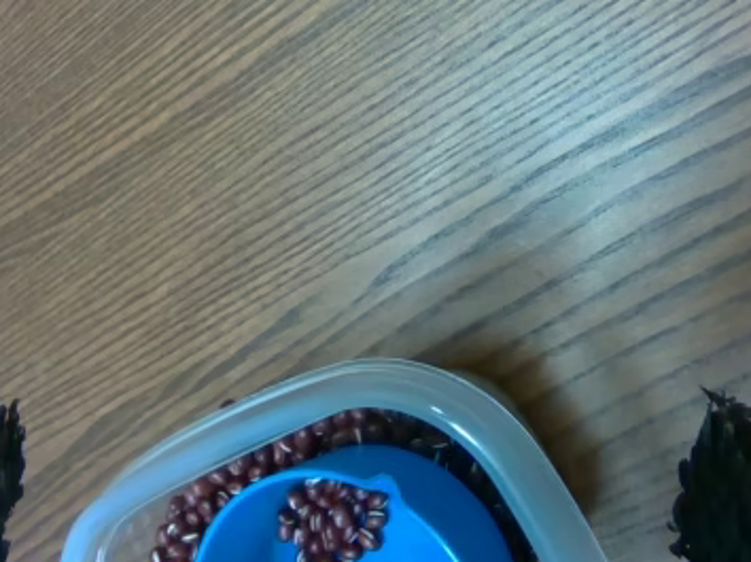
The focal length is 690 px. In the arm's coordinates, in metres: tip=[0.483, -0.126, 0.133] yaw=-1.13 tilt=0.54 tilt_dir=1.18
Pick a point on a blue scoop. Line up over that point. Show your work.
Blue scoop: pixel (440, 535)
Where the gripper would land: (522, 287)
Error right in the image ~ -0.009 m
Error up in the image ~ -0.052 m
Image right, in the arm's axes = (cos(yaw), sin(yaw)) = (cos(-1.13), sin(-1.13)) = (0.427, -0.904)
Image up, in the arm's axes = (-sin(yaw), cos(yaw)) = (0.904, 0.427)
Move = error right * image right + error up * image up = -0.009 * (0.427, -0.904) + (-0.052) * (0.904, 0.427) = (-0.051, -0.014) m
Target = tip + move = (0.483, -0.126) + (-0.051, -0.014) = (0.432, -0.140) m
Length of the move = sqrt((-0.051)**2 + (-0.014)**2) = 0.053 m
Lined up before the move (within 0.02 m)? 0.053 >= 0.02, so no
